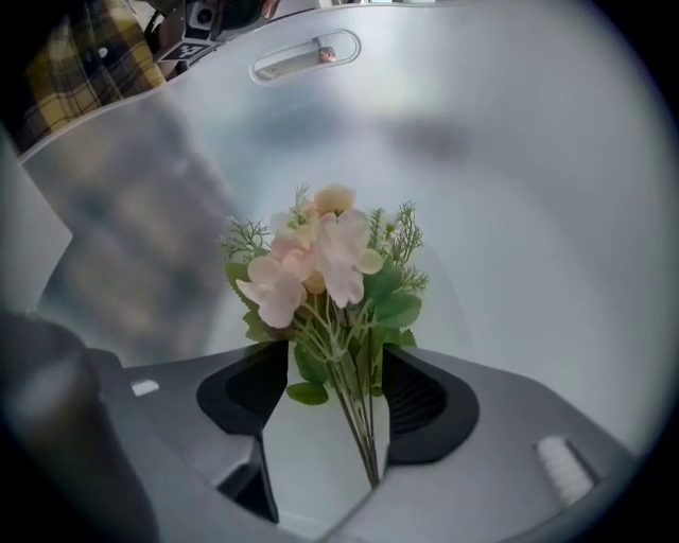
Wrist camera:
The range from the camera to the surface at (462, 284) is 8 in.
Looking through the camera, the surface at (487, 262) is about 8 in away.
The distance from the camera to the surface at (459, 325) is 7 in.
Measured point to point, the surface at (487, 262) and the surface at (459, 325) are 4 in apart.
